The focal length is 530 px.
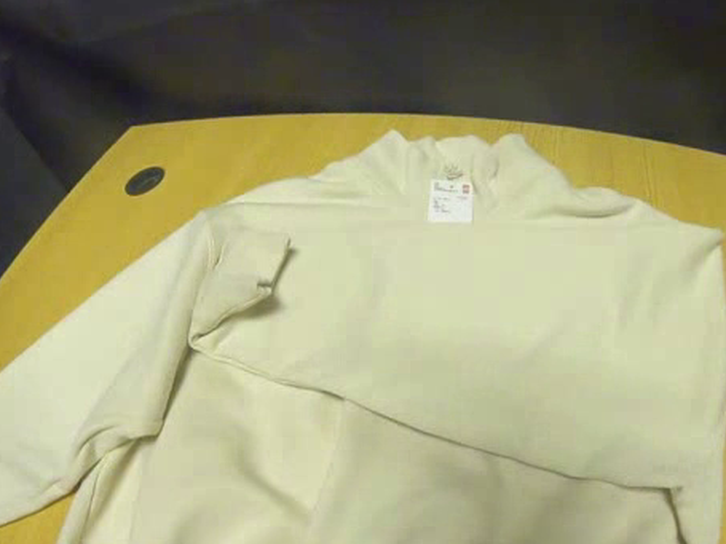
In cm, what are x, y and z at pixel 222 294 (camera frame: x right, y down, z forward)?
(-11.0, 1.9, 39.1)

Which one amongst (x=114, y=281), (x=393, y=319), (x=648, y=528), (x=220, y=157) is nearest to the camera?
(x=648, y=528)

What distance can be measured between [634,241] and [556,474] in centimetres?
23.2

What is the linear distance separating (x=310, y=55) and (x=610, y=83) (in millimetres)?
338

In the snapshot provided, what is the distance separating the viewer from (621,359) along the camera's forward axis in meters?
0.316

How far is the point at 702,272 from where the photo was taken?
1.144 ft

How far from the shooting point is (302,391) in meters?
0.347

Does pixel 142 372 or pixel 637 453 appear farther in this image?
pixel 142 372

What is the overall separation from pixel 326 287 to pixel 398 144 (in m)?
0.215

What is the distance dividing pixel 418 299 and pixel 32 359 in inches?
14.49

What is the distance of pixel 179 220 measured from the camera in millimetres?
516

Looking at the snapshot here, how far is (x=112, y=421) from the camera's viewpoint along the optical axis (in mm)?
325

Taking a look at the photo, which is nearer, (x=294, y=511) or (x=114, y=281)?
(x=294, y=511)

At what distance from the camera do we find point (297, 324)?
15.21 inches

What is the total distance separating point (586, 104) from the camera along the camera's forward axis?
50.7 centimetres

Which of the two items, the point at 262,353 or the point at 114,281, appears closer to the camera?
the point at 262,353

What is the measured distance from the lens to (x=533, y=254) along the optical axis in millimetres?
396

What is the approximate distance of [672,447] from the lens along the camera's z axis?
0.260 metres

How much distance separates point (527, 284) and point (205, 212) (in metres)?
0.309

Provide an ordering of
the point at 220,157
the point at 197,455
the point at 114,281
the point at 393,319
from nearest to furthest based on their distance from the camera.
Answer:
the point at 197,455
the point at 393,319
the point at 114,281
the point at 220,157

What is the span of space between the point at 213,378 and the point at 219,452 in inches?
2.87

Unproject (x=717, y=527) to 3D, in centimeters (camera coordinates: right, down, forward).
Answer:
(22.2, 15.6, 21.5)

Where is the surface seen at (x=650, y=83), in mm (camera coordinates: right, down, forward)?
(310, -240, 453)
